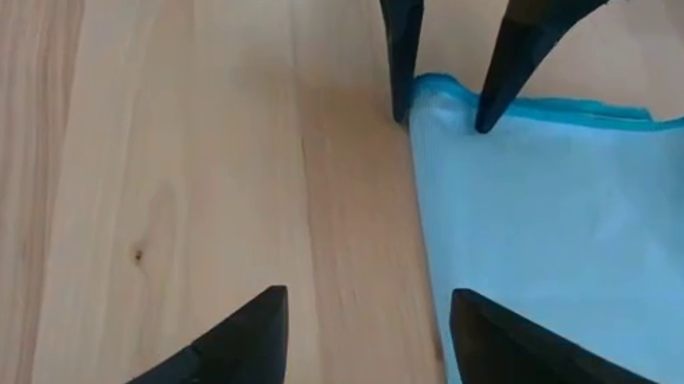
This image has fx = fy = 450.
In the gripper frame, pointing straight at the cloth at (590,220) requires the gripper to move down.
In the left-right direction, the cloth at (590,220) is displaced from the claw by 117 mm right.
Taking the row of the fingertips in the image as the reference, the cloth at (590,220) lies above it.
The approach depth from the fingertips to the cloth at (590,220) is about 117 mm.
